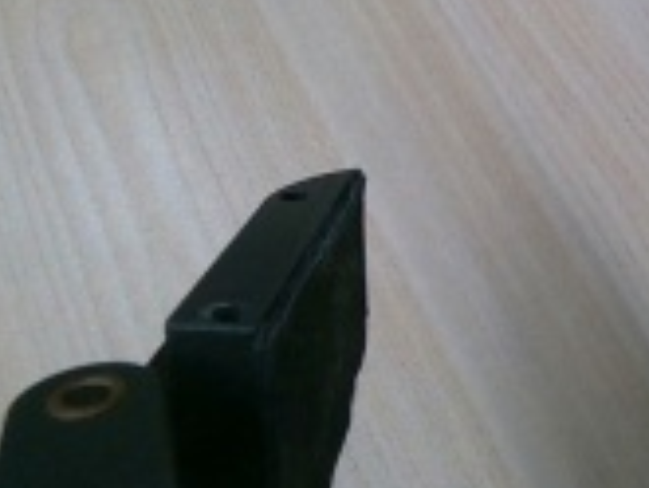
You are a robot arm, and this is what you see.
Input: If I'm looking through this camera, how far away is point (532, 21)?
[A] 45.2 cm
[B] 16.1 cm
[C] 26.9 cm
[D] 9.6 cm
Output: [B] 16.1 cm
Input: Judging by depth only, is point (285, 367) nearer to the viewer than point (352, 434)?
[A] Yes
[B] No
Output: [A] Yes
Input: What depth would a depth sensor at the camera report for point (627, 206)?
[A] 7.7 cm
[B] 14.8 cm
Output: [B] 14.8 cm
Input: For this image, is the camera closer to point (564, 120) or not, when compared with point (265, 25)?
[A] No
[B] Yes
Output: [B] Yes
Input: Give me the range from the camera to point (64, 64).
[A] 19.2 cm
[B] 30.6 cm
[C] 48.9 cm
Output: [A] 19.2 cm
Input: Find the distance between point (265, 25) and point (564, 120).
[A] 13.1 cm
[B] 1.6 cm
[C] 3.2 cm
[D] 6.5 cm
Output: [D] 6.5 cm
